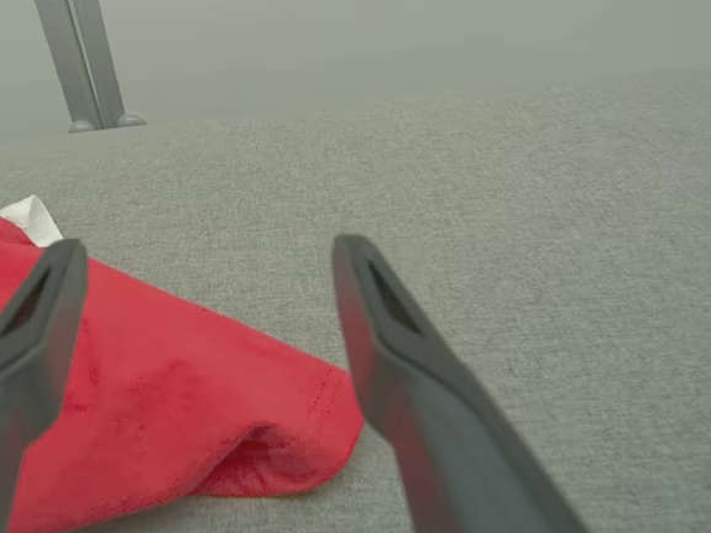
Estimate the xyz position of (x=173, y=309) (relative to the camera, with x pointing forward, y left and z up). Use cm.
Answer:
(23.1, 6.9, -1.8)

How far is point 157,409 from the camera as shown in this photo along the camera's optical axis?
0.192 metres

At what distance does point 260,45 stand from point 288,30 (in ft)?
0.123

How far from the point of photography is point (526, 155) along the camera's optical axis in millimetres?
374

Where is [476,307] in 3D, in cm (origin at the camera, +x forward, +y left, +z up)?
(27.3, -4.7, -1.6)

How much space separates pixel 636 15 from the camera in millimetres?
775

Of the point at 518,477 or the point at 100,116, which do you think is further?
the point at 100,116

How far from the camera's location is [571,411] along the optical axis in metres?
0.237

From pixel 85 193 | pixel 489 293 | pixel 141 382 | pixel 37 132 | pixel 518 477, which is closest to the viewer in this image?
pixel 518 477

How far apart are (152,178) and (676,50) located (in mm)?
699

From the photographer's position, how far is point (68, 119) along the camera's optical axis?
2.371 feet

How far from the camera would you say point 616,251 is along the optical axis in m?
0.303

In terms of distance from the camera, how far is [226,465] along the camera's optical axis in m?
0.204

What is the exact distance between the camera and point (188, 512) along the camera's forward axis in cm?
20.0

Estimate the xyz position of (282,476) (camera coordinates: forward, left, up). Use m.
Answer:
(0.202, 0.024, -0.067)

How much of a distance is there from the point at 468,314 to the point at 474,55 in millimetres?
575

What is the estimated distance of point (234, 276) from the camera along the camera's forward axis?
0.283 metres

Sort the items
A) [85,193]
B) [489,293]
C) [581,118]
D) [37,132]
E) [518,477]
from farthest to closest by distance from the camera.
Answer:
[37,132] → [581,118] → [85,193] → [489,293] → [518,477]

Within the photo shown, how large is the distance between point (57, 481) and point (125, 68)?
25.03 inches

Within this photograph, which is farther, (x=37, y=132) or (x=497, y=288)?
(x=37, y=132)

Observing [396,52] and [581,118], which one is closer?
[581,118]

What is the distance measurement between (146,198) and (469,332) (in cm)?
18.8

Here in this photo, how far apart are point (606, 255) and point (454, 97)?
7.72 inches
